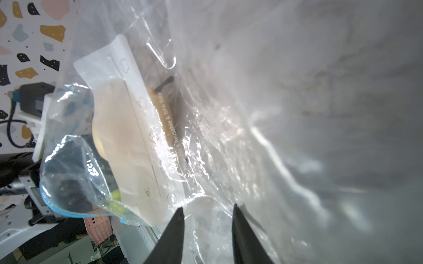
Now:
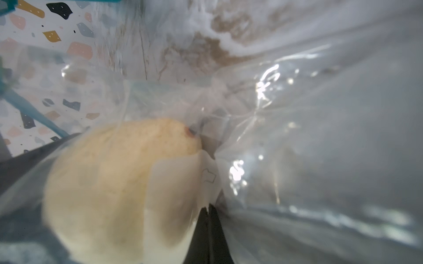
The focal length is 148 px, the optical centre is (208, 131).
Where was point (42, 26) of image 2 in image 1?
out of view
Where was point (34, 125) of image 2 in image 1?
[9, 83]
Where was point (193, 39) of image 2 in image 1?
out of view
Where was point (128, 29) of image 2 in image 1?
out of view
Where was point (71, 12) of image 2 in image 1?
out of view
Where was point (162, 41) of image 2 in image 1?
out of view
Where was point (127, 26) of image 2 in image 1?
out of view
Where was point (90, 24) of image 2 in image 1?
out of view
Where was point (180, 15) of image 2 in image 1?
out of view
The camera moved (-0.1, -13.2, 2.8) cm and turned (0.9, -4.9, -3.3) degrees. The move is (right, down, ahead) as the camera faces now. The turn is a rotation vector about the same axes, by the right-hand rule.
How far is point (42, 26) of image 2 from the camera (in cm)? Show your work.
Match in image 1: out of view, so can't triangulate
Estimated depth ≈ 35.7 cm
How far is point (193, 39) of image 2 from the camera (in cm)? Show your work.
Match in image 1: out of view, so can't triangulate
Estimated depth ≈ 8.4 cm
